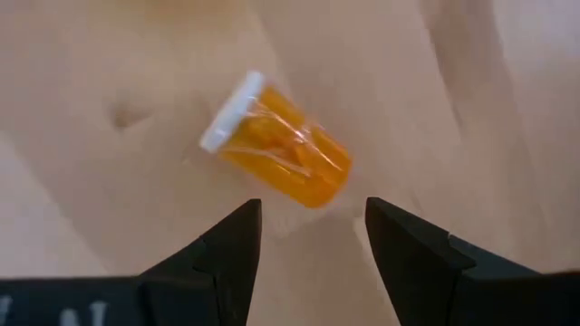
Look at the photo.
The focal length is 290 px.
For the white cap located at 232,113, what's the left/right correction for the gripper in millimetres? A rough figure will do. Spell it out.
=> Left: thirty-five millimetres.
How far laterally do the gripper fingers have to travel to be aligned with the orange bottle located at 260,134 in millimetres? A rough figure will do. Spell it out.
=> Left: twenty-four millimetres.
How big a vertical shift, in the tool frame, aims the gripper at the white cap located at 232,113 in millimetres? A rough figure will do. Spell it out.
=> Up: thirty-one millimetres.
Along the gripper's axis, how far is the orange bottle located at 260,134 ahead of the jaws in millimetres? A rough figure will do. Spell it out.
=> Thirty-three millimetres.
